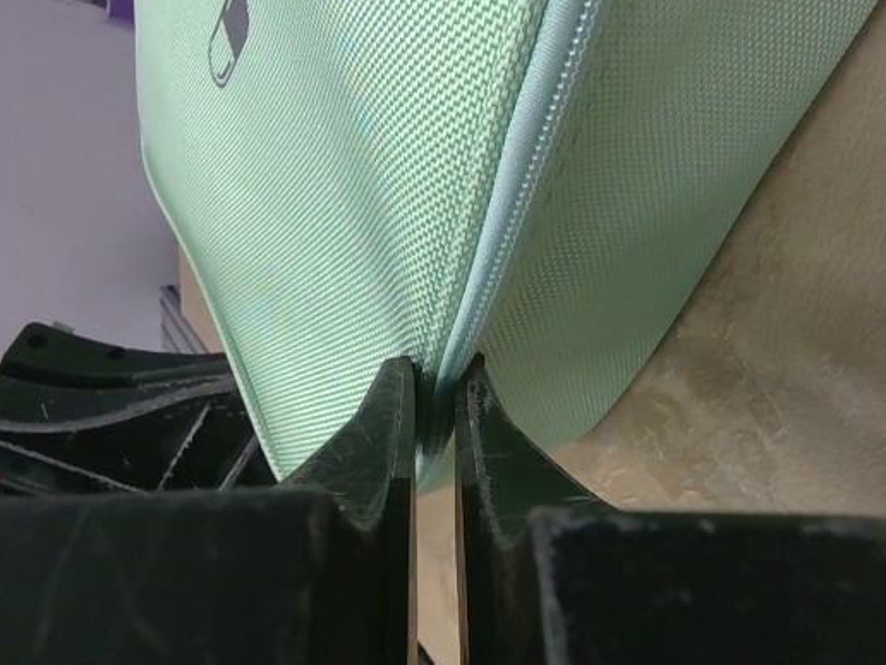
> aligned with the green fabric seen at (323, 183) within 1.7 cm? Write 1 for yes and 0 for no.
0
> Compute the distance along the gripper's forward axis from the finger tips to the green fabric seen at (323, 183). [centimetres] Use a full sentence.
The approach depth from the fingertips to the green fabric seen at (323, 183) is about 3.6 cm.
